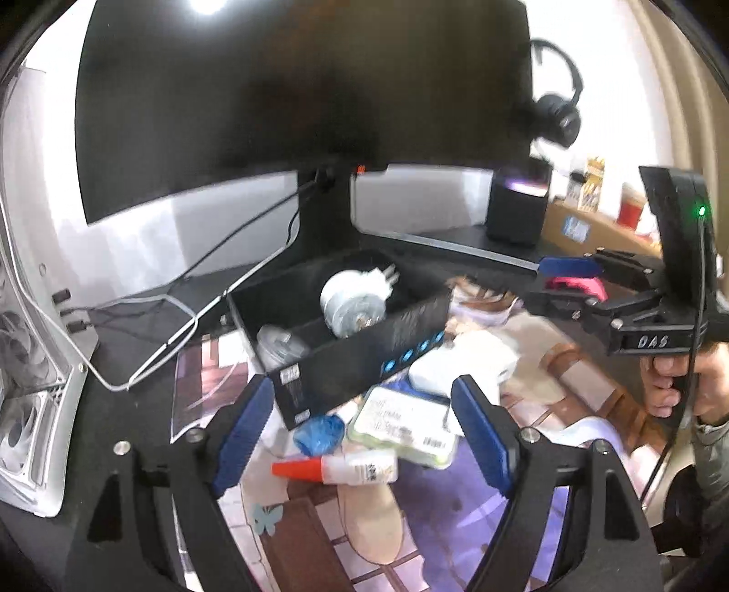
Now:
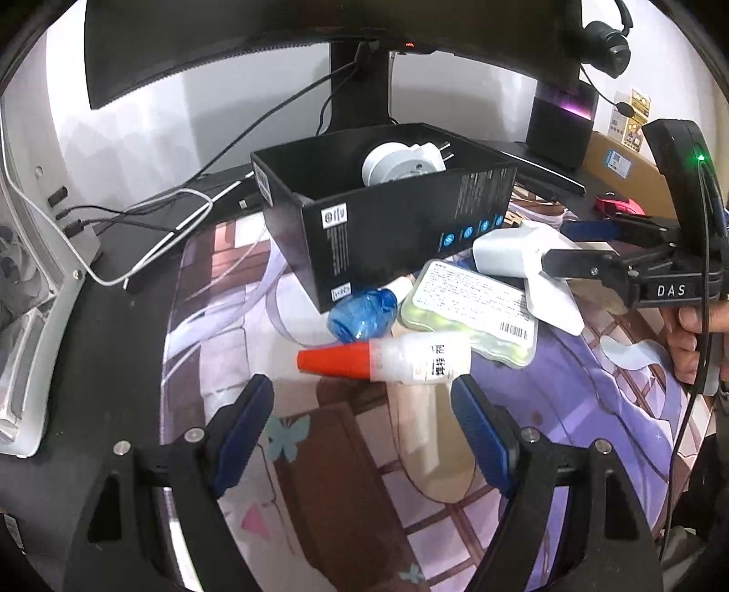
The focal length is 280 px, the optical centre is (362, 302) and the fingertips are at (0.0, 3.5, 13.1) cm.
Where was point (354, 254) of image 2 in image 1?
[309, 392]
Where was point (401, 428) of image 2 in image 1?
[347, 514]
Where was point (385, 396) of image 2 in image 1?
[335, 492]
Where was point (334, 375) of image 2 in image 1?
[298, 479]
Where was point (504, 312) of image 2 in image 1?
[428, 429]
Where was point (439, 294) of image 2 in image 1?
[376, 419]
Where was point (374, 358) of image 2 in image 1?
[325, 470]
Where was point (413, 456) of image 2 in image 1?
[356, 532]
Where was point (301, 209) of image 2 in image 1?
[265, 371]
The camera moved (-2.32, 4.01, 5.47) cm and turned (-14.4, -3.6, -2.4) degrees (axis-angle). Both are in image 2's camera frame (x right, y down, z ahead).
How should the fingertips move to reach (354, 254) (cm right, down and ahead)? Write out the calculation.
Same point in image 1: (309, 392)
Lens distortion: too large to triangulate
Estimated depth: about 15.0 cm
Right of the camera = (x - centre x) * depth / focal length = (354 - 362) * 15.0 / 280 = -0.4 cm
Down from the camera = (y - centre y) * depth / focal length = (254 - 302) * 15.0 / 280 = -2.6 cm
From the fingertips = (right, down, depth) - fingertips = (-0.4, -2.6, 15.0) - (0.0, 3.5, 13.1) = (-0.4, -6.1, 1.9) cm
Between the fingers? no
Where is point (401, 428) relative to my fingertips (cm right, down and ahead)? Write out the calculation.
Same point in image 1: (347, 514)
Lens distortion: too large to triangulate
Estimated depth: about 12.2 cm
Right of the camera: about 1.9 cm
Down from the camera: about 6.0 cm
From the fingertips = (right, down, depth) - fingertips = (1.9, 6.0, 12.2) - (0.0, 3.5, 13.1) = (1.9, 2.5, -0.9) cm
Between the fingers? no
